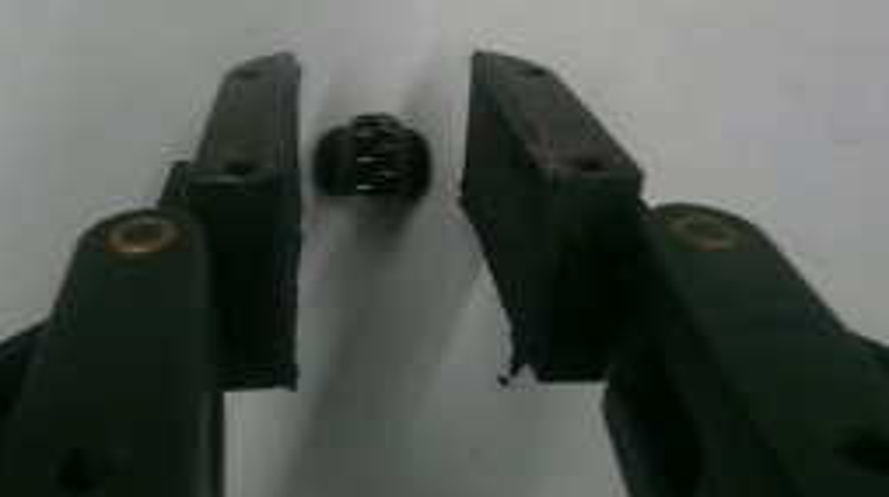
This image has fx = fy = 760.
approx. length of the small black knob at (372, 162): 1.6 cm
the small black knob at (372, 162) grasp width: 1.1 cm
